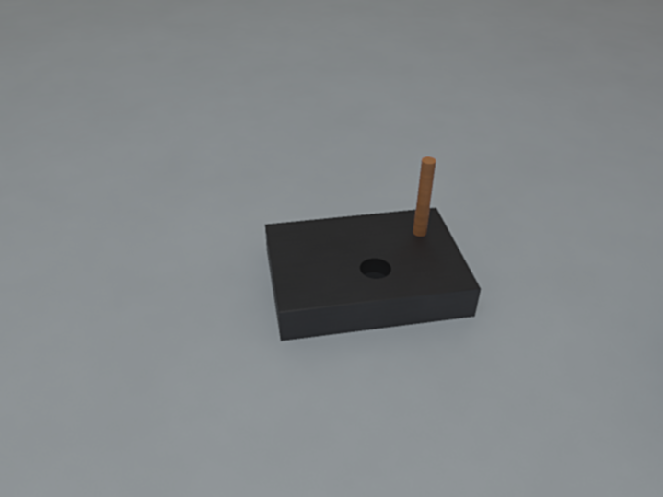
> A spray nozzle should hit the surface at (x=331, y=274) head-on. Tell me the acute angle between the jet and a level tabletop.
90 degrees
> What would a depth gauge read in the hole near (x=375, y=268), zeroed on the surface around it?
10 mm
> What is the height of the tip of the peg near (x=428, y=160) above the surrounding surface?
44 mm
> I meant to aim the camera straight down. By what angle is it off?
51 degrees
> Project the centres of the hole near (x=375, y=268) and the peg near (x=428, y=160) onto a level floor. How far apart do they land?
39 mm
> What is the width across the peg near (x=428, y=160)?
7 mm
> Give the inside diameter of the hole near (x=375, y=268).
16 mm
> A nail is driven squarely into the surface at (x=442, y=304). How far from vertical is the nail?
90 degrees
